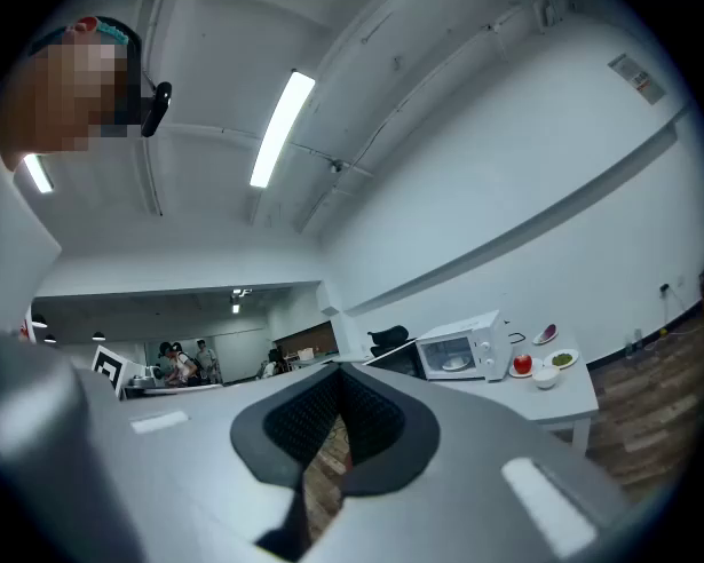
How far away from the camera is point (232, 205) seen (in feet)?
7.515

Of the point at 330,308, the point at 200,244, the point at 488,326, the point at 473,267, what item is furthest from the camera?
the point at 330,308

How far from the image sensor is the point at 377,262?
238.1 centimetres

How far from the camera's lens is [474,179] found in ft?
4.381

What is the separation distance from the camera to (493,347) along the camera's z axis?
567 mm

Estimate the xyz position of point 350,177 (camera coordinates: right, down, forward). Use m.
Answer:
(-0.010, -1.493, 2.266)

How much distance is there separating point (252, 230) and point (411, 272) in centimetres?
257.0

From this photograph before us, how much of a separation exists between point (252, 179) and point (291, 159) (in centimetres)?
67.9

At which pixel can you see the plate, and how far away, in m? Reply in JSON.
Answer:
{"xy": [455, 362], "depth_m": 0.798}

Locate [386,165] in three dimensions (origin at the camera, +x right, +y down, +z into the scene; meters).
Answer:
(0.480, -1.596, 2.091)

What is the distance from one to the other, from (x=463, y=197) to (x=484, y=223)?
0.345 metres

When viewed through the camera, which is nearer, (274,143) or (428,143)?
(274,143)

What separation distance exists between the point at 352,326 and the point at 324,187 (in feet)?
7.699

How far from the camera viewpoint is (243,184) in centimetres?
203.6

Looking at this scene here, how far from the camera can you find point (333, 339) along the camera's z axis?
3.468 meters

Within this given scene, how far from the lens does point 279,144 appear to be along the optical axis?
1264 millimetres

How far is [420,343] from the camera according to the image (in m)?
0.905

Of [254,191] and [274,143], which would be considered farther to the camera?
[254,191]
